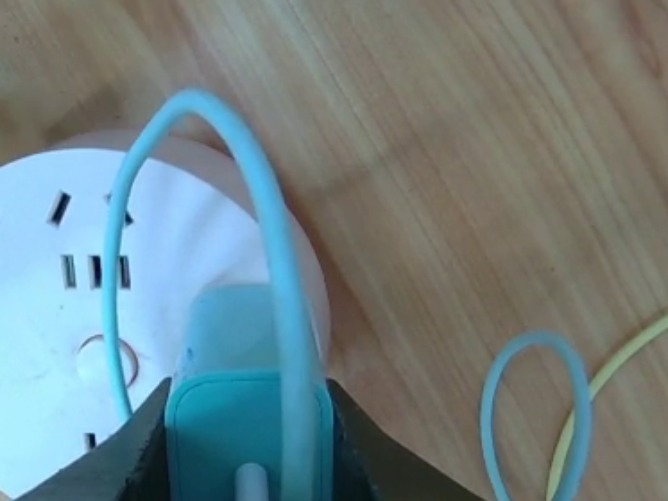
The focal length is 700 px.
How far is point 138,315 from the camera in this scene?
14.7 centimetres

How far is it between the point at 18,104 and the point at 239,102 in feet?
0.21

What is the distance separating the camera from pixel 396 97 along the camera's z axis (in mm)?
184

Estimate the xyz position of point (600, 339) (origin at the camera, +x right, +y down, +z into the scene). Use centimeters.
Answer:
(7.1, 2.4, 19.2)

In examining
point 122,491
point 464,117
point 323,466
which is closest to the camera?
point 122,491

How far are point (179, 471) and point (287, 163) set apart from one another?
10.1cm

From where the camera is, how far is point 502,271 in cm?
19.0

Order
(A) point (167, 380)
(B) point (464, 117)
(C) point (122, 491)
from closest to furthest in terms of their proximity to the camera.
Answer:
(C) point (122, 491) → (A) point (167, 380) → (B) point (464, 117)

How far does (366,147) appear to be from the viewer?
0.612 ft

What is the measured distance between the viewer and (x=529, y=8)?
0.18 m

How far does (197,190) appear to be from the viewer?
0.14 meters

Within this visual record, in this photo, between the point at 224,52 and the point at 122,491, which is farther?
the point at 224,52

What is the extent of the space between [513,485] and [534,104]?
105 millimetres

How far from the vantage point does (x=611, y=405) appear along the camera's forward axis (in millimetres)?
194

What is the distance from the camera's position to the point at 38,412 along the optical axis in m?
0.15

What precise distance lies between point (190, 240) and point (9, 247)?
4.0cm

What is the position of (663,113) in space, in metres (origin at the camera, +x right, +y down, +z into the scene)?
(0.080, -0.033, 0.181)

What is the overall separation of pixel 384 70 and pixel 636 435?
12.0cm

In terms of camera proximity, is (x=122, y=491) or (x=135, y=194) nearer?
(x=122, y=491)

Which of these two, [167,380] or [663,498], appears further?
[663,498]

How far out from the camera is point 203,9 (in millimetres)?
183

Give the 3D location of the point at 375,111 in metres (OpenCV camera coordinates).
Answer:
(0.010, -0.036, 0.185)
